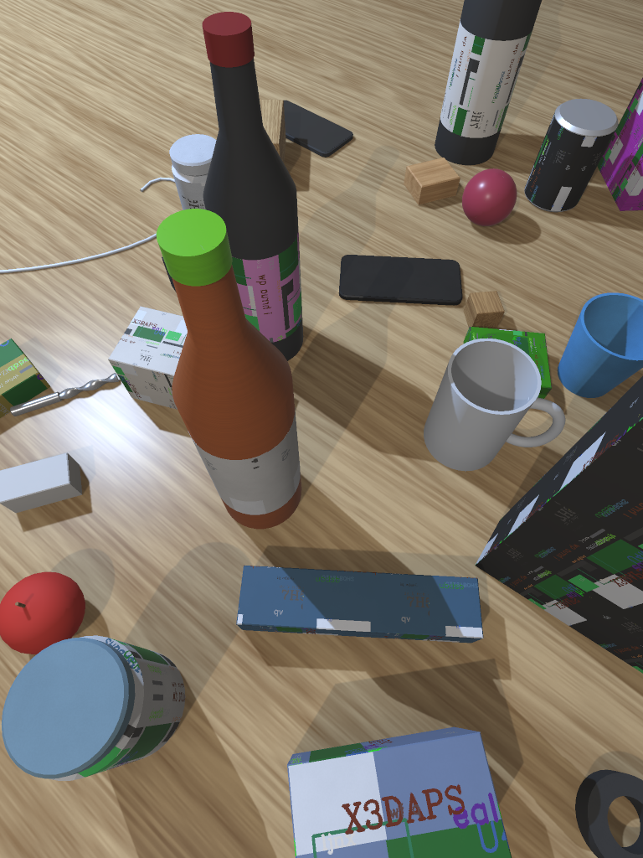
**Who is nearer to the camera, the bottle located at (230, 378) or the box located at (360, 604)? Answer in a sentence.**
Depth-wise, of the bottle located at (230, 378) and the box located at (360, 604), the nearer is the bottle.

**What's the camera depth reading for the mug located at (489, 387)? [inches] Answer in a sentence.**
Measured from the camera, the mug located at (489, 387) is 18.9 inches away.

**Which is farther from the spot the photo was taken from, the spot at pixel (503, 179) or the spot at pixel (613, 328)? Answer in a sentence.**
In this photo, of the spot at pixel (503, 179) and the spot at pixel (613, 328), the more distant one is the spot at pixel (503, 179).

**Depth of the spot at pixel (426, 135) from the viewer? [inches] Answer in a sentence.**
The spot at pixel (426, 135) appears at a camera distance of 29.8 inches.

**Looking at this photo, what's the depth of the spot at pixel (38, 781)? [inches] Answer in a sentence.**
The camera sees the spot at pixel (38, 781) at a depth of 14.5 inches.

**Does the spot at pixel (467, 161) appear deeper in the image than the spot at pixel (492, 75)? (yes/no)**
yes

